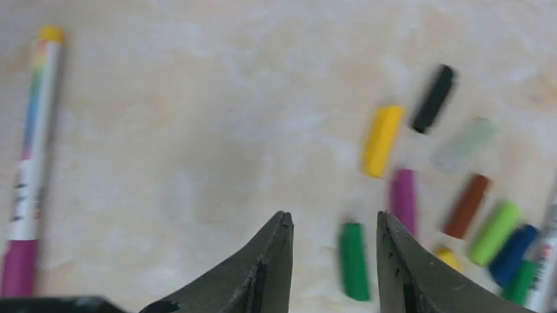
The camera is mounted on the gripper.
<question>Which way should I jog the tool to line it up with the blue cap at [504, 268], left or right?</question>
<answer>right</answer>
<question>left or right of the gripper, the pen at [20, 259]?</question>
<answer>left</answer>
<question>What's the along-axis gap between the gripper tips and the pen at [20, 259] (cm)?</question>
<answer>1.3</answer>
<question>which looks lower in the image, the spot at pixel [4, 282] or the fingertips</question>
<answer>the spot at pixel [4, 282]</answer>
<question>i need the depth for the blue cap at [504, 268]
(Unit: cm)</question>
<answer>26.0</answer>
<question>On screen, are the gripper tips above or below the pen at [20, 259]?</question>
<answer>above</answer>
